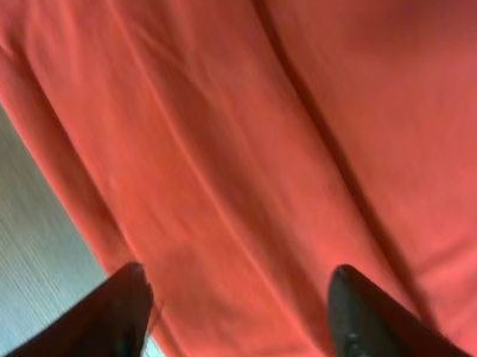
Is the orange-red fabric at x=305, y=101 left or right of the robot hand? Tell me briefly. Confirmed: right.
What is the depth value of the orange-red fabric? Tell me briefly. Around 0.152 m.
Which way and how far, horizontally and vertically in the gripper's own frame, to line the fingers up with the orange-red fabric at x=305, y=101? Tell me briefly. The gripper should go 0.026 m right and 0.023 m up.
